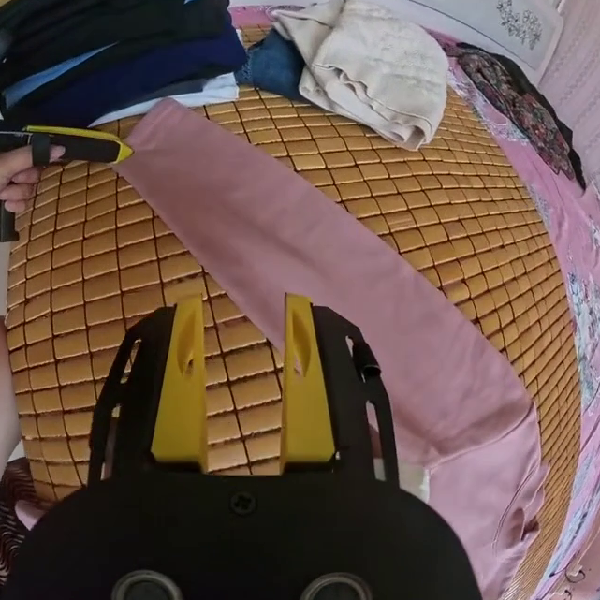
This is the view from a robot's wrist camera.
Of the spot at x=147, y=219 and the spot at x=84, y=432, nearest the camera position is the spot at x=84, y=432.
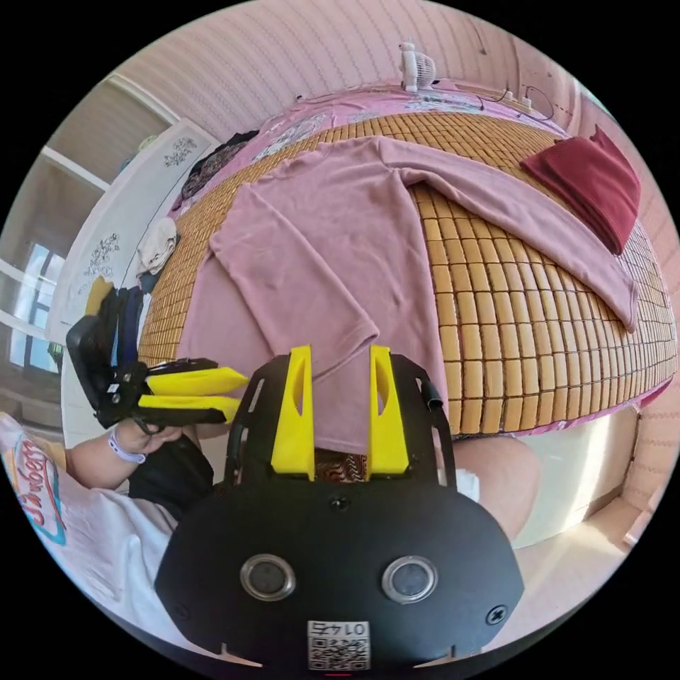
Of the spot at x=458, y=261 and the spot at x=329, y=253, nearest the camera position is the spot at x=458, y=261.
